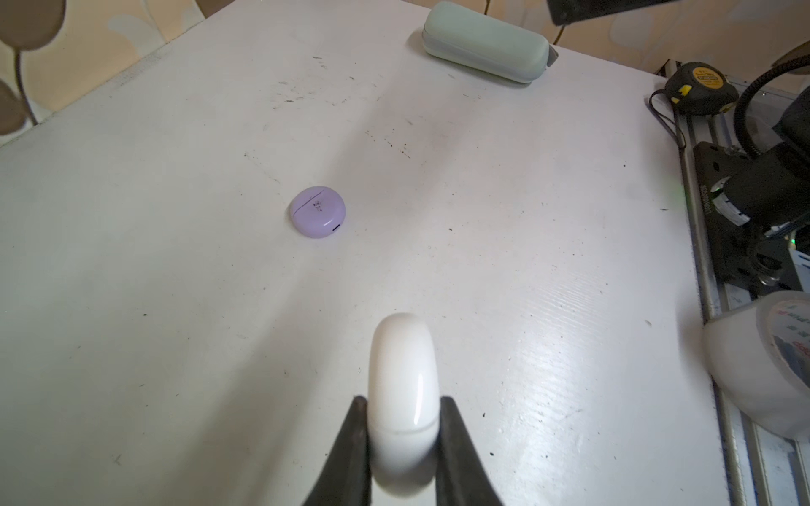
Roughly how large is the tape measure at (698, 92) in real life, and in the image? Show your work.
True size ~ 8.2 cm
Edge pixels: (678, 68), (717, 114)
Apparent size = sqrt((717 - 678)**2 + (114 - 68)**2) = 60 px
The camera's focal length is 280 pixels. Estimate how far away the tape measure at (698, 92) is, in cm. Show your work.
Distance from the camera = focal length * true size / apparent size = 280 * 8.2 / 60 = 38.3 cm
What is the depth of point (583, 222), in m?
0.300
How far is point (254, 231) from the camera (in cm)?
26.7
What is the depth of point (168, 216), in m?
0.268
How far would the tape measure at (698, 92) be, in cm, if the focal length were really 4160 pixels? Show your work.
Distance from the camera = focal length * true size / apparent size = 4160 * 8.2 / 60 = 568.5 cm
